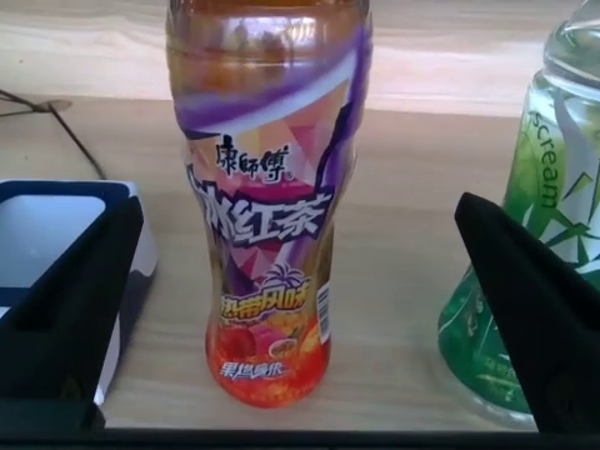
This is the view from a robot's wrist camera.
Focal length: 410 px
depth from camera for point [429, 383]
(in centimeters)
Depth: 22.7 centimeters.
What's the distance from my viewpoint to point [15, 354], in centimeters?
The depth is 6.6 centimeters.
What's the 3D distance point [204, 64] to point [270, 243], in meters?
I get 0.058 meters.
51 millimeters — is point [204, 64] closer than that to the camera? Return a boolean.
False
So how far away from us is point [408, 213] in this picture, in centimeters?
34.7 centimeters from the camera.
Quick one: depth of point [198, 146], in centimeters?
Looks like 11.6 centimeters.
